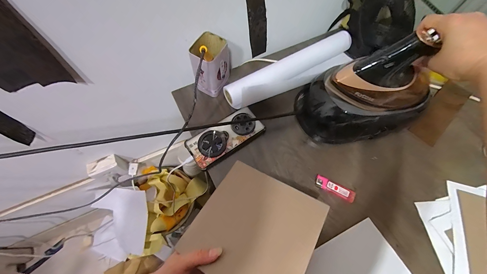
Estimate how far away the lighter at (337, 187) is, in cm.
41.1
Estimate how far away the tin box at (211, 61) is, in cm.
46.4
